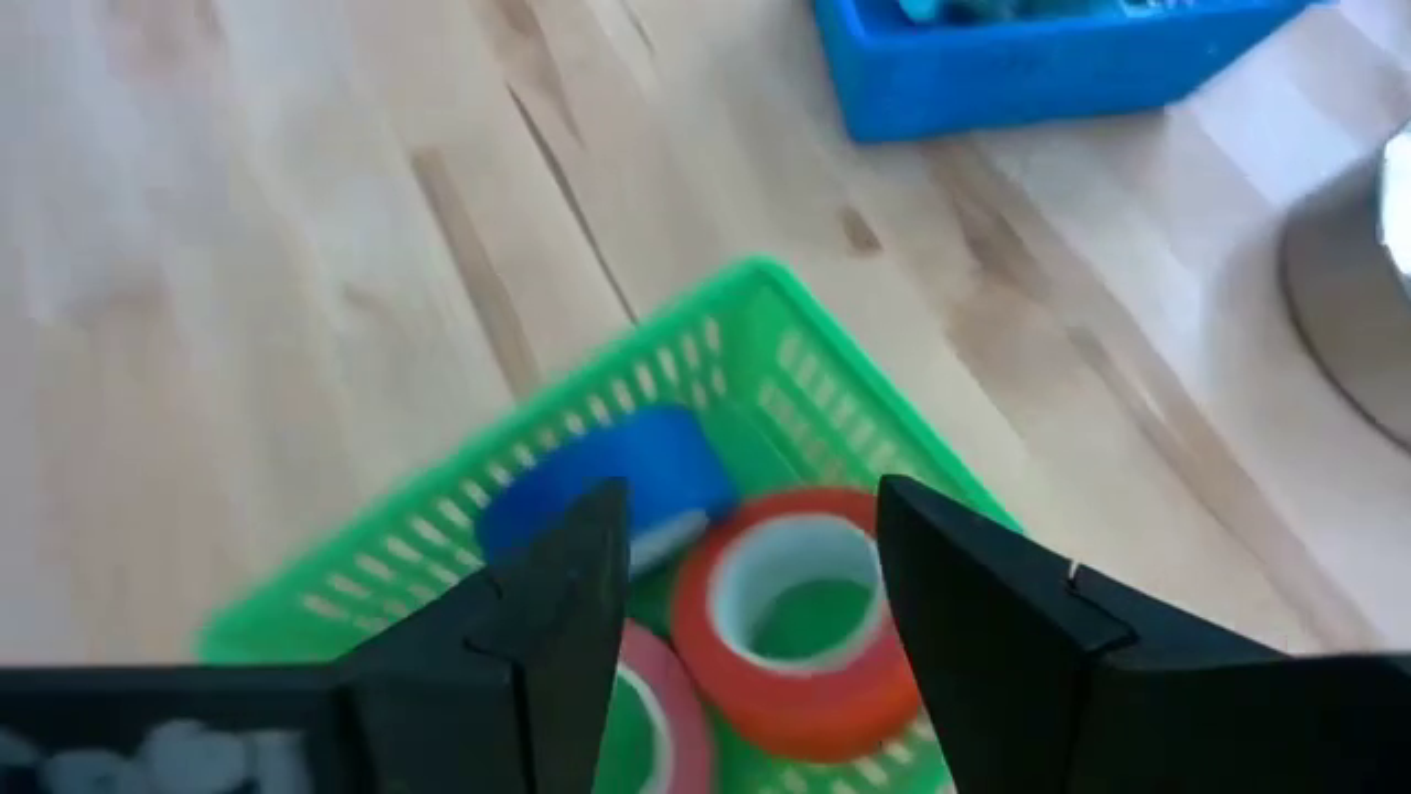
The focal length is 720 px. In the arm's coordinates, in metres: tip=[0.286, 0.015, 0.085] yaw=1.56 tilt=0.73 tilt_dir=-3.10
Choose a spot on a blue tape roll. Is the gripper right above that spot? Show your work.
Blue tape roll: pixel (655, 459)
Spot straight below the gripper: (758, 578)
Gap right in the image ≈ -0.022 m
Gap up in the image ≈ 0.021 m
Image right, in the arm's axes = (cos(yaw), sin(yaw)) = (cos(1.56), sin(1.56)) = (0.011, 1.000)
Image up, in the arm's axes = (-sin(yaw), cos(yaw)) = (-1.000, 0.011)
Move = gap right × image right + gap up × image up = -0.022 × (0.011, 1.000) + 0.021 × (-1.000, 0.011) = (-0.021, -0.022) m
Goal = tip + move = (0.286, 0.015) + (-0.021, -0.022) = (0.265, -0.007) m
Length of the move = √((-0.021)² + (-0.022)²) = 0.030 m
Lined up (within 0.02 m)? 0.030 ≥ 0.02, so no
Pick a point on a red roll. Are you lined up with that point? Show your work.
Red roll: pixel (805, 601)
Spot straight below the gripper: (758, 578)
Gap right in the image ≈ 0.014 m
Gap up in the image ≈ -0.004 m
Image right, in the arm's axes = (cos(yaw), sin(yaw)) = (cos(1.56), sin(1.56)) = (0.011, 1.000)
Image up, in the arm's axes = (-sin(yaw), cos(yaw)) = (-1.000, 0.011)
Move = gap right × image right + gap up × image up = 0.014 × (0.011, 1.000) + (-0.004) × (-1.000, 0.011) = (0.004, 0.014) m
Goal = tip + move = (0.286, 0.015) + (0.004, 0.014) = (0.290, 0.029) m
Length of the move = √(0.004² + 0.014²) = 0.015 m
Lined up (within 0.02 m)? 0.015 < 0.02, so yes
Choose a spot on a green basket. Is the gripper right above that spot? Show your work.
Green basket: pixel (728, 351)
Spot straight below the gripper: (758, 578)
Gap right in the image ≈ -0.007 m
Gap up in the image ≈ 0.058 m
Image right, in the arm's axes = (cos(yaw), sin(yaw)) = (cos(1.56), sin(1.56)) = (0.011, 1.000)
Image up, in the arm's axes = (-sin(yaw), cos(yaw)) = (-1.000, 0.011)
Move = gap right × image right + gap up × image up = -0.007 × (0.011, 1.000) + 0.058 × (-1.000, 0.011) = (-0.058, -0.006) m
Goal = tip + move = (0.286, 0.015) + (-0.058, -0.006) = (0.228, 0.009) m
Length of the move = √((-0.058)² + (-0.006)²) = 0.058 m
Lined up (within 0.02 m)? 0.058 ≥ 0.02, so no
